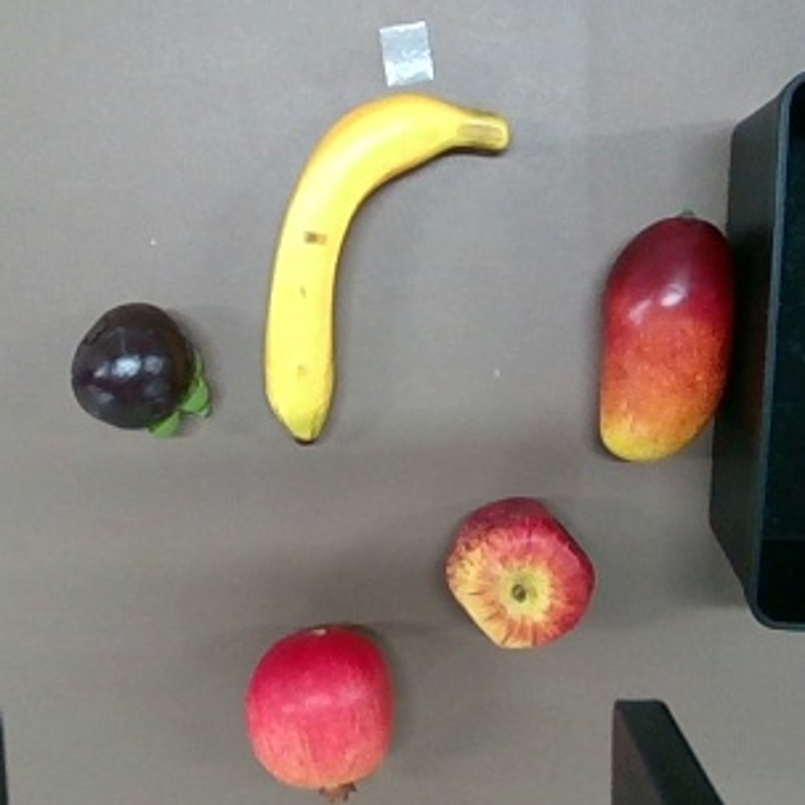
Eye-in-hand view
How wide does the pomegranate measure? 7.4 cm
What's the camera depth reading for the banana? 49.5 cm
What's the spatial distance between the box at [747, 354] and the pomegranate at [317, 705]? 26.2 cm
